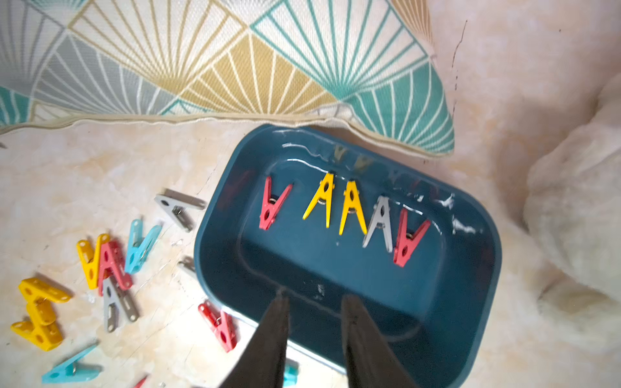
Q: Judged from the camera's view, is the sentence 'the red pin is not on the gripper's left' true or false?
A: false
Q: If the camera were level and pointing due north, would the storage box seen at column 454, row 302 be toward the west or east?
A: east
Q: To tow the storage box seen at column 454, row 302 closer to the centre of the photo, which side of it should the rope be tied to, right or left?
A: left
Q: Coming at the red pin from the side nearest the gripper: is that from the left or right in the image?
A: right
